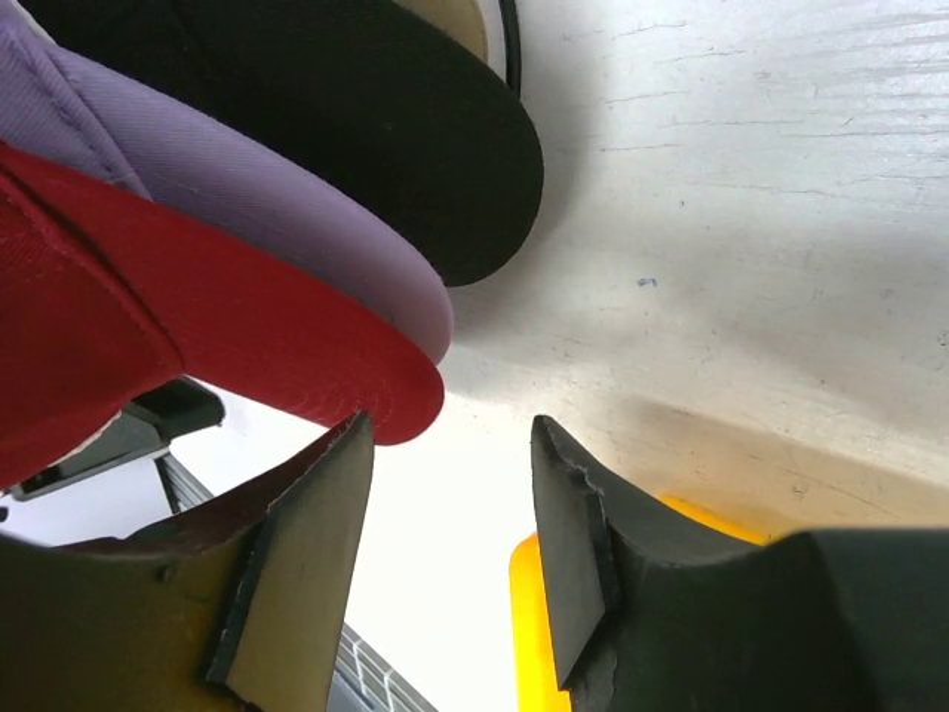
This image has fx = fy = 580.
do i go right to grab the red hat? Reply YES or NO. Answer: NO.
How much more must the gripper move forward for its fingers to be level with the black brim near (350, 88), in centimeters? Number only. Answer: 4.4
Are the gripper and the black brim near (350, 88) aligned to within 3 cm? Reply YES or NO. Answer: NO.
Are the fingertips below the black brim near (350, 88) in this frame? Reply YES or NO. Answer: YES.
